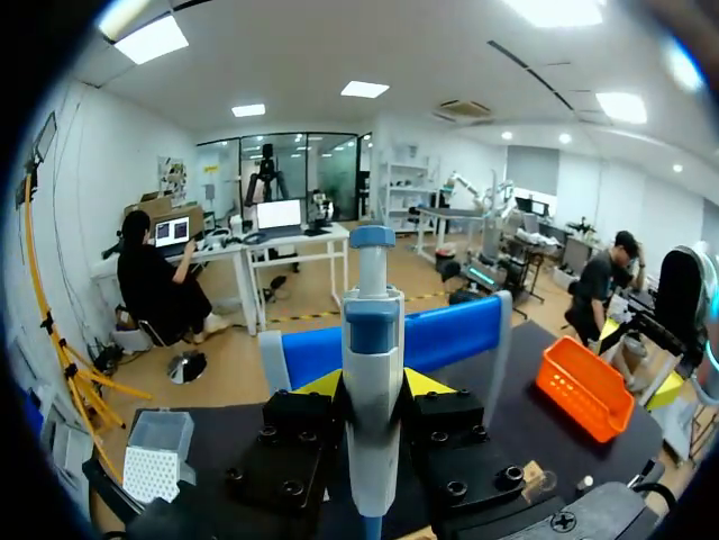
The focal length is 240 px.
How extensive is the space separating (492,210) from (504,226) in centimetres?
42.5

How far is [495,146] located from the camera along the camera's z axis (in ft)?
15.942

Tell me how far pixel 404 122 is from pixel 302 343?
5.065m

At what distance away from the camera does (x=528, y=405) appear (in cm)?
38.6

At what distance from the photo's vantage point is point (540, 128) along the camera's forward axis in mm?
2670

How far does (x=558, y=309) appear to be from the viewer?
2197 millimetres

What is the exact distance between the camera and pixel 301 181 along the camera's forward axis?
510.6 centimetres

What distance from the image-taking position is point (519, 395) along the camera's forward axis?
1.369ft

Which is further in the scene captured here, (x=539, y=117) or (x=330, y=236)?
(x=539, y=117)

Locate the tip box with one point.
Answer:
[152,470]

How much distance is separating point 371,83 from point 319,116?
220.5 centimetres

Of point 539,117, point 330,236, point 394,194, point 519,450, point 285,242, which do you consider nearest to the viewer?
point 519,450

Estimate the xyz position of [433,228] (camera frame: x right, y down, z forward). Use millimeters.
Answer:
(1317, -1114, 4872)

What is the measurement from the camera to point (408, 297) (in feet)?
7.942

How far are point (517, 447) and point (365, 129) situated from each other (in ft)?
19.020

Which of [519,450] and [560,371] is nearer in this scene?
[519,450]

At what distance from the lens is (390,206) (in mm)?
4469

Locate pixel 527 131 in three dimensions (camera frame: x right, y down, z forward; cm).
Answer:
(294.2, -283.1, 309.6)
